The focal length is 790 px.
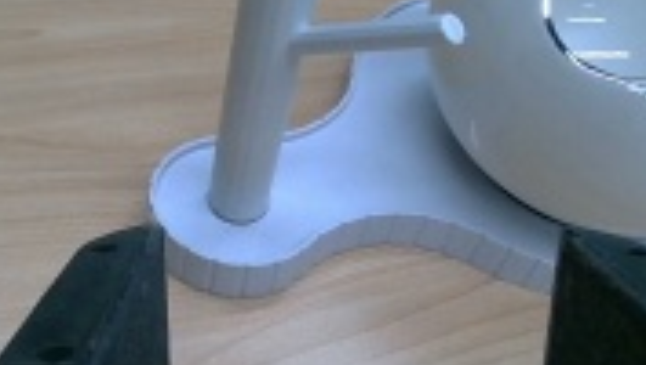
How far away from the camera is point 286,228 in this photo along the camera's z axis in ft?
1.03

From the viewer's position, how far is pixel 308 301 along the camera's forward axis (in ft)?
1.03

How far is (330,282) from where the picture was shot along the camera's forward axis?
0.32 m

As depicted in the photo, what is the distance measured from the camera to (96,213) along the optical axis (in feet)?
1.05

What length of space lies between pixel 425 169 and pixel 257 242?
9.1cm

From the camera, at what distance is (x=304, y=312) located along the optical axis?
1.019ft

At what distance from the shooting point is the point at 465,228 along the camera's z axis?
0.34m

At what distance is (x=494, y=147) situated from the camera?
0.31 meters

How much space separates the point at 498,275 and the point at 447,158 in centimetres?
5.8

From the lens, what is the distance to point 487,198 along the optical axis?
35.3cm

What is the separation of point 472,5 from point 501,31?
0.061 feet

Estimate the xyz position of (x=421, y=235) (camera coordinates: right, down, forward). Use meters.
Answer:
(0.042, 0.023, 0.343)

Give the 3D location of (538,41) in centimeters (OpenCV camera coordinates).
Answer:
(7.5, -4.8, 28.3)

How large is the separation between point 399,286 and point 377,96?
96mm

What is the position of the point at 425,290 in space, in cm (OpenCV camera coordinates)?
(4.3, 4.5, 33.2)

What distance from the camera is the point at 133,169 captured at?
0.34 meters
